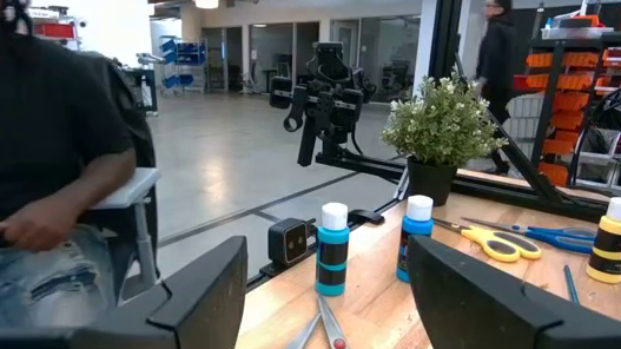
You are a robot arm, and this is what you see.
Estimate the camera's range to pixel (414, 35). I need it in centimetres. Answer: 516.4 cm
i need the depth for the seated person at (17, 172)
I need it in centimetres. Answer: 57.1 cm
Estimate, in the real 3D scene, the distance from the potted plant at (447, 130) to the seated person at (17, 172). I need it in centimetres. Answer: 68.0 cm
depth check: the potted plant at (447, 130) beyond pixel (264, 331)? Answer: yes
